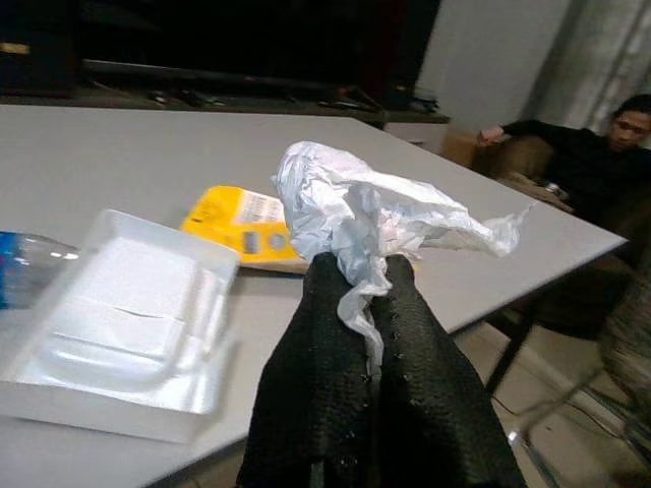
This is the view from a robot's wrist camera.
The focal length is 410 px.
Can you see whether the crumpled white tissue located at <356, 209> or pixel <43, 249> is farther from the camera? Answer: pixel <43, 249>
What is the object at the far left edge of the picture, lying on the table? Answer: A clear plastic bottle
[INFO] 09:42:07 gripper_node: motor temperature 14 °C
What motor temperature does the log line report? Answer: 14 °C
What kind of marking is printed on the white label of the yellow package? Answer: A barcode
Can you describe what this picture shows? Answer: A black gripper holds a crumpled, thin white piece of material over a light table with an open white container, a yellow package and a plastic bottle, while a person in dark clothes sits in the background.
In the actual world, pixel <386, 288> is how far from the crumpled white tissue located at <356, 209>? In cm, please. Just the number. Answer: 3.1
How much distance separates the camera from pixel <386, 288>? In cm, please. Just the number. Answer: 7.3
